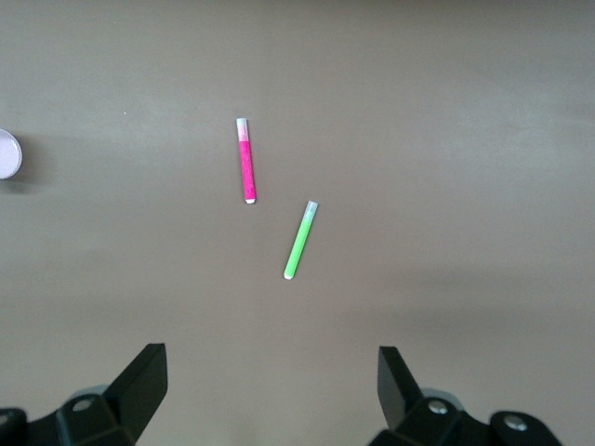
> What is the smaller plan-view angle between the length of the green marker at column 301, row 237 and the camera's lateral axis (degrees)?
71
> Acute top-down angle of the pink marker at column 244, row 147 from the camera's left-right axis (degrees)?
84
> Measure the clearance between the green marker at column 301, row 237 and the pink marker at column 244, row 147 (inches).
3.2
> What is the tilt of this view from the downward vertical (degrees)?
7
